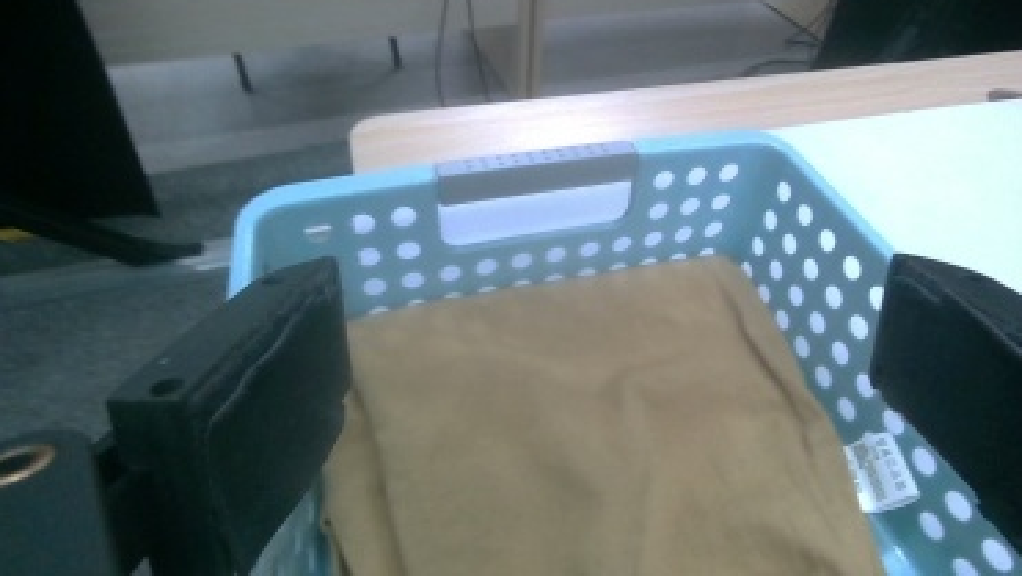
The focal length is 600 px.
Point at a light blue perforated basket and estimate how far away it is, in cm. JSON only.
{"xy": [466, 227], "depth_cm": 25.0}
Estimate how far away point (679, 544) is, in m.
0.187
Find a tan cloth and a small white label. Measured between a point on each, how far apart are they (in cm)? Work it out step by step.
Tan cloth: pixel (588, 434), depth ≈ 21.1 cm
Small white label: pixel (885, 486), depth ≈ 19.5 cm
Offset in the image plane ≈ 9.7 cm
Depth offset = 21.1 - 19.5 = 1.6 cm
Distance = √(offset in the image plane² + depth offset²) = √(9.7² + 1.6²) = 9.8 cm
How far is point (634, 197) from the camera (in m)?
0.248
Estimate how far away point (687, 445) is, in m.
0.215
